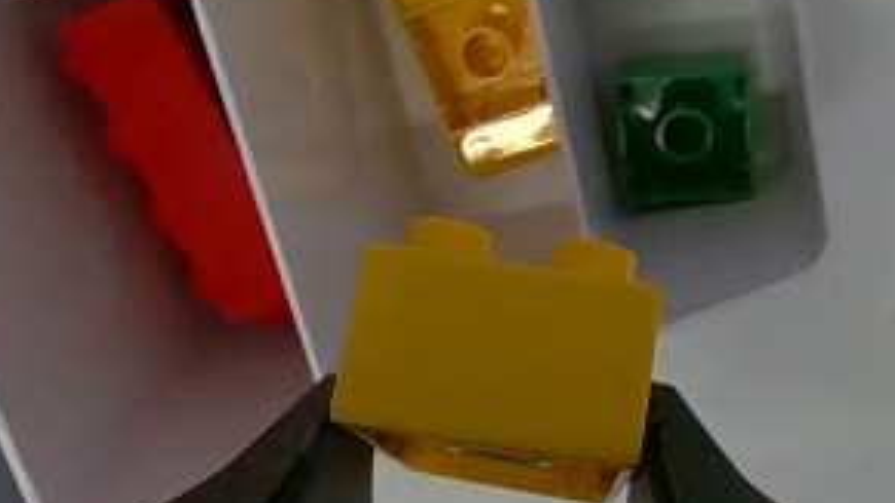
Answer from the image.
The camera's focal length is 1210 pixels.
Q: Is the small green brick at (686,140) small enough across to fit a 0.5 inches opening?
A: no
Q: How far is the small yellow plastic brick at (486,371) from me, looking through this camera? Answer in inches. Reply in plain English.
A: I'd estimate 4.8 inches.
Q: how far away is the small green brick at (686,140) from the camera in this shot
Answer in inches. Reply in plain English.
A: About 11.4 inches.
